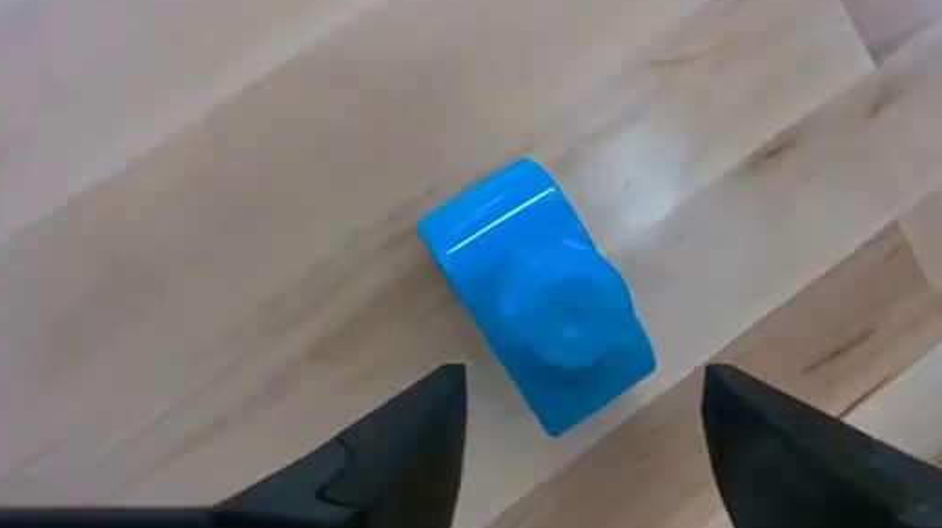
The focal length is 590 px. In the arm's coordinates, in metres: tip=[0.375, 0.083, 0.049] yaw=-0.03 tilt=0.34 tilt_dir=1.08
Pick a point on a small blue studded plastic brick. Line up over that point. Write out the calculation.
Small blue studded plastic brick: at (538, 295)
Going straight down, the gripper lands at: (571, 375)
Error right in the image ≈ -0.008 m
Error up in the image ≈ 0.017 m
Image right, in the arm's axes = (cos(yaw), sin(yaw)) = (cos(-0.03), sin(-0.03)) = (1.000, -0.030)
Image up, in the arm's axes = (-sin(yaw), cos(yaw)) = (0.030, 1.000)
Move = error right × image right + error up × image up = -0.008 × (1.000, -0.030) + 0.017 × (0.030, 1.000) = (-0.007, 0.017) m
Goal = tip + move = (0.375, 0.083) + (-0.007, 0.017) = (0.368, 0.100) m
Length of the move = √((-0.007)² + 0.017²) = 0.018 m
Lined up before moving (within 0.02 m)? 0.018 < 0.02, so yes
